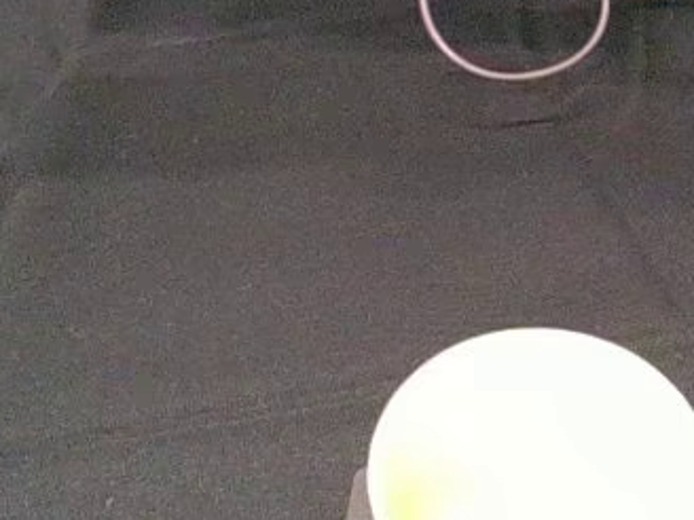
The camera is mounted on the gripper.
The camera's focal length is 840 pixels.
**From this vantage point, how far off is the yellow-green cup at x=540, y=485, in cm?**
17.5

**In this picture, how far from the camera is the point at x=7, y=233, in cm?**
36.4

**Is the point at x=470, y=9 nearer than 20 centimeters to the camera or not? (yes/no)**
no

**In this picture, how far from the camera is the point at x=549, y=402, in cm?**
17.1

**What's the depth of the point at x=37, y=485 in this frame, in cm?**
26.7

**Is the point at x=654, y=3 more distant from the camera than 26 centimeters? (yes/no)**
yes

